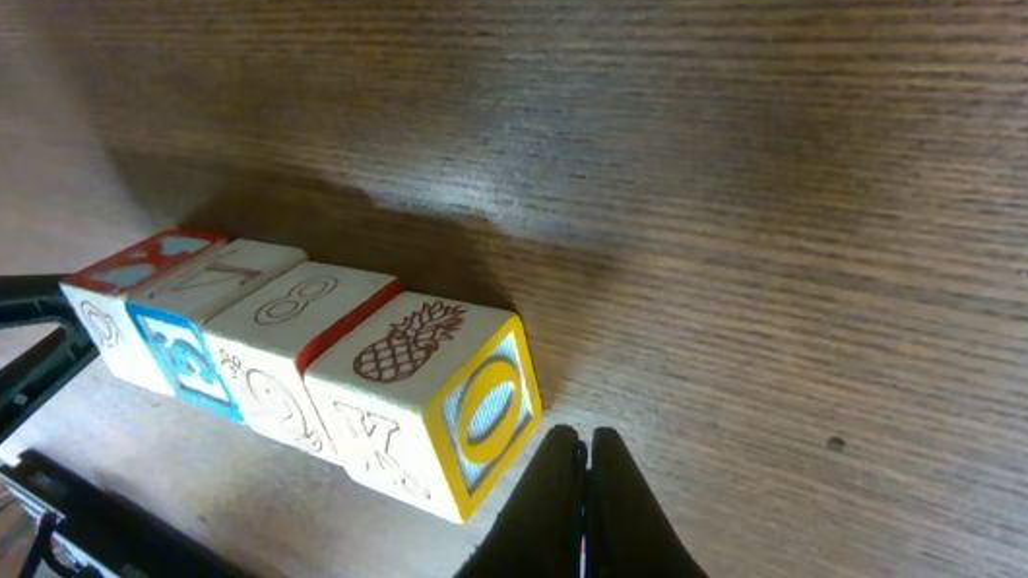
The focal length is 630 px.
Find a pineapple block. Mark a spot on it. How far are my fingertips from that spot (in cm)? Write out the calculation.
Where the fingertips would meet: pixel (578, 457), depth ~ 9.5 cm
Pineapple block: pixel (423, 386), depth ~ 10.8 cm
Ahead = object depth - fingertip depth = 10.8 - 9.5 = 1.3 cm
Right of the fingertips ~ -2.7 cm
Down from the fingertips ~ -0.7 cm
Straight-line distance = sqrt(ahead**2 + right**2 + down**2) = sqrt(1.3**2 + (-2.7)**2 + (-0.7)**2) = 3.1 cm
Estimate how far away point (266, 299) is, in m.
0.137
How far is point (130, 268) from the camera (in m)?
0.159
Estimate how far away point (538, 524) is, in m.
0.064
